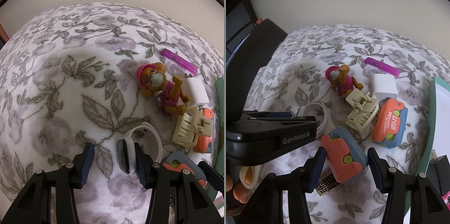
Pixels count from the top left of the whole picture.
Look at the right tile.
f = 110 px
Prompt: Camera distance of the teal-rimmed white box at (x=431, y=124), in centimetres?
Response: About 11 centimetres from the camera.

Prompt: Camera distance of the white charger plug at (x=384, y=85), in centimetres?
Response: About 15 centimetres from the camera.

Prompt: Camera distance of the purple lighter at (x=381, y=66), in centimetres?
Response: About 19 centimetres from the camera.

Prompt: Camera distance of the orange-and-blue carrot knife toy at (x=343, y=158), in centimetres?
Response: About 11 centimetres from the camera.

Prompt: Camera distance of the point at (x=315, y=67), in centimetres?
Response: About 24 centimetres from the camera.

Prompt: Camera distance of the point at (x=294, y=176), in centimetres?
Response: About 6 centimetres from the camera.

